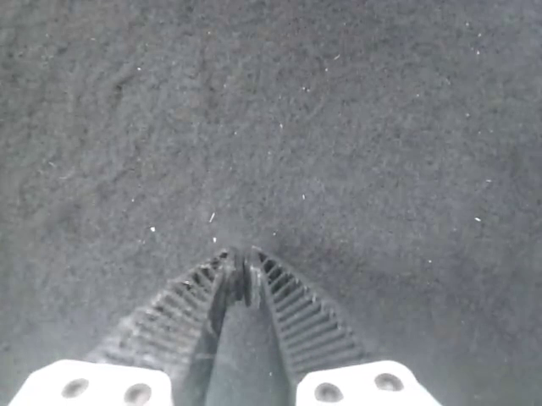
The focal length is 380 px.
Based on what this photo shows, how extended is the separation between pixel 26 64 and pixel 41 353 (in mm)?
111

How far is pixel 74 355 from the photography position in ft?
0.459

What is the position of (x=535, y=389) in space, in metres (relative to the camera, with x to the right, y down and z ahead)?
(0.101, 0.072, 0.142)

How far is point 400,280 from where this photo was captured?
0.143 m

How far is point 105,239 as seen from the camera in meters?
0.144

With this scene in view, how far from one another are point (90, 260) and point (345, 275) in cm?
9.5

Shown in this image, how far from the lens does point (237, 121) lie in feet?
0.479

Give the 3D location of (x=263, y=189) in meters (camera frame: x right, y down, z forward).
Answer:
(-0.001, -0.003, 0.144)

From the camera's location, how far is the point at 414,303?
0.143 meters

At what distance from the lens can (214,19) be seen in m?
0.149

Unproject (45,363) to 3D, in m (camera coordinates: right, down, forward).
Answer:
(-0.080, 0.060, 0.140)

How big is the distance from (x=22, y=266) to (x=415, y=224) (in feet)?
0.484

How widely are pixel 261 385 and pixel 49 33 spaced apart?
6.22 inches

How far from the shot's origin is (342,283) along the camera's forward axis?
14.3 centimetres

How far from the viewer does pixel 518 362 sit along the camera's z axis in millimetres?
143

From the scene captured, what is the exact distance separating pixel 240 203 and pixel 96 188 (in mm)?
54

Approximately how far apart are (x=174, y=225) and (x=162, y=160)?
0.99 inches

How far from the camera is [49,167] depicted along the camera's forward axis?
146 millimetres
